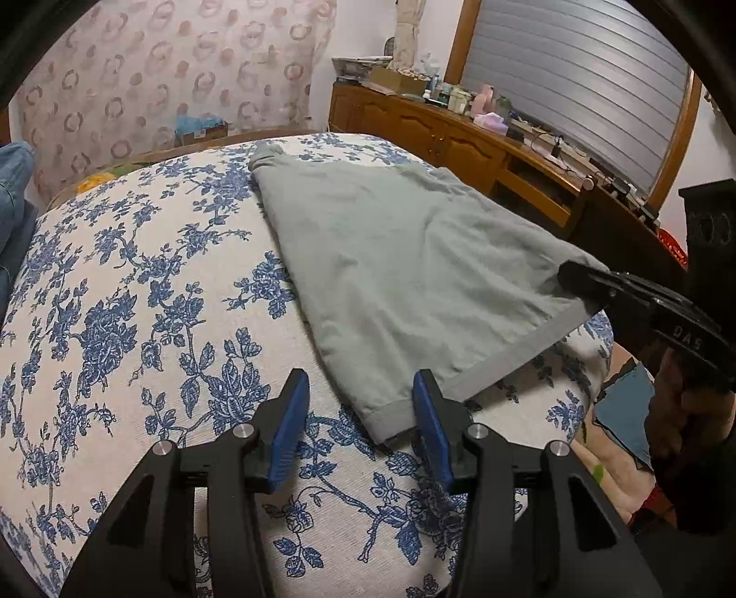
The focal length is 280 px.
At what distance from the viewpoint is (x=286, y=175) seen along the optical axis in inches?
9.11

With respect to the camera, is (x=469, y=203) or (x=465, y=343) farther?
(x=469, y=203)

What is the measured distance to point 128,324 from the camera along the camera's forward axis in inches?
4.91

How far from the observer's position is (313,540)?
82 mm

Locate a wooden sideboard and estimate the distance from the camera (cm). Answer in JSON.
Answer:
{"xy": [459, 138], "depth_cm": 111.3}

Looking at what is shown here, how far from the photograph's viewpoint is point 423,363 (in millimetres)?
137

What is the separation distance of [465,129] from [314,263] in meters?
1.312

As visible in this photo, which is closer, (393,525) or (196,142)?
(393,525)

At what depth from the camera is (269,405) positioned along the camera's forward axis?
9.2cm

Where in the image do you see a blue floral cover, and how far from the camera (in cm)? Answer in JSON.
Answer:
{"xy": [138, 323], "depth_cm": 12.7}

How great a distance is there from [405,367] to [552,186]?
124.4 cm

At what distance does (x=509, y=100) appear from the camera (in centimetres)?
104.1

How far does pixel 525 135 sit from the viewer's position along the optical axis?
3.682 ft

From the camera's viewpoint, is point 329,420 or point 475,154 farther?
point 475,154

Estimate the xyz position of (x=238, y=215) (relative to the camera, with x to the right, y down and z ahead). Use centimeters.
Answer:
(-9.8, -7.6, 20.6)

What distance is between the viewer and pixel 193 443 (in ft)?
0.318

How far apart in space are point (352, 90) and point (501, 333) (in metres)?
2.041

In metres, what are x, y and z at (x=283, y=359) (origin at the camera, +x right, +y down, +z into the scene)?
(-0.038, 0.024, 0.134)

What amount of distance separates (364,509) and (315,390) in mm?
58
